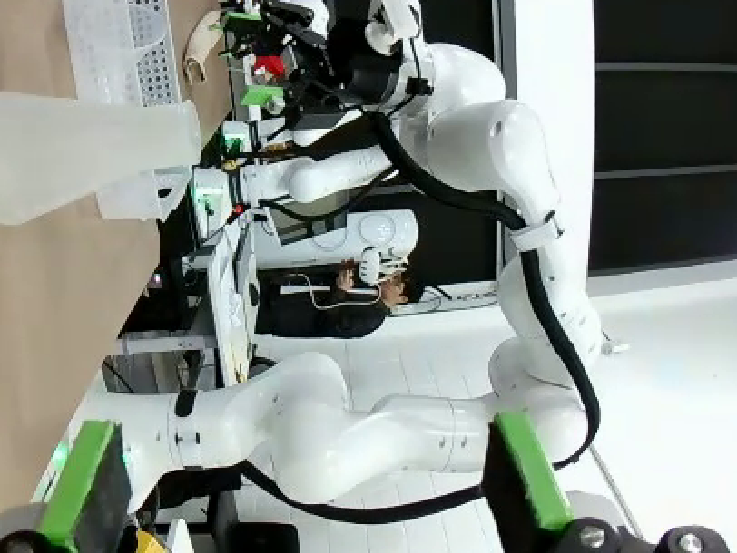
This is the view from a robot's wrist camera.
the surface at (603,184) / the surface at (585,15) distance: 51.0 inches
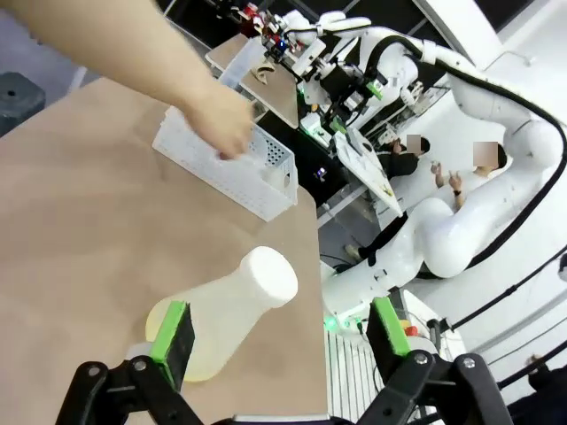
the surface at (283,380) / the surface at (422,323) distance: 33.1 inches
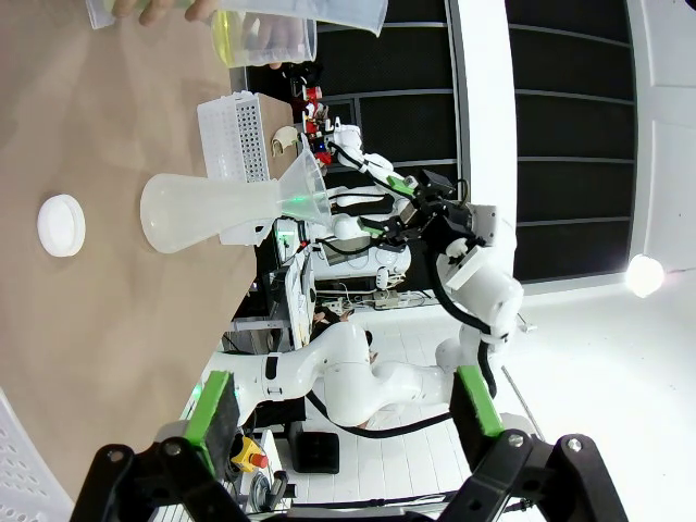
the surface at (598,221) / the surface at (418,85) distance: 121.0 inches
